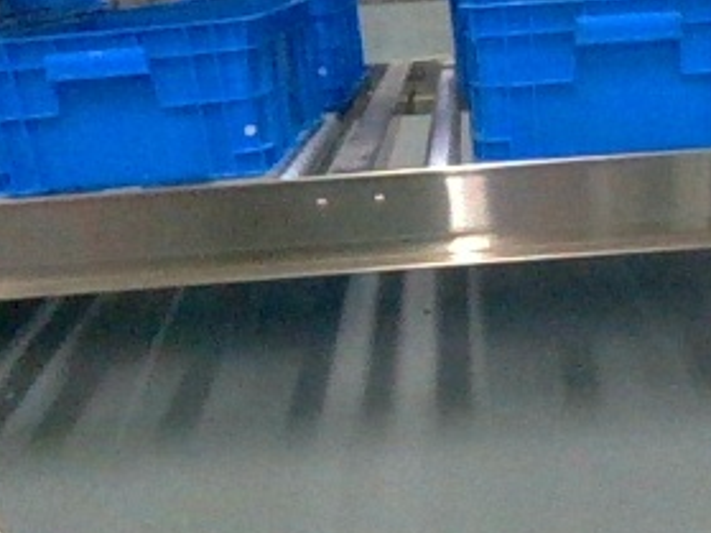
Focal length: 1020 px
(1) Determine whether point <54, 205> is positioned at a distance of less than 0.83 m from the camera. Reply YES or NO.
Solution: NO.
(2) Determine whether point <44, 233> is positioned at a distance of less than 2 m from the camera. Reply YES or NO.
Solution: YES.
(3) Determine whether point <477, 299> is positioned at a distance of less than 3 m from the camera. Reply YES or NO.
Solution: YES.
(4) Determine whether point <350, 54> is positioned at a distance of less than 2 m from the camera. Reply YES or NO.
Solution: YES.
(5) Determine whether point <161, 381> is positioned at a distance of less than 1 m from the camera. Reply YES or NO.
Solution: NO.
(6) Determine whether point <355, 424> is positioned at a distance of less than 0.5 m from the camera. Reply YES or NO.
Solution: NO.
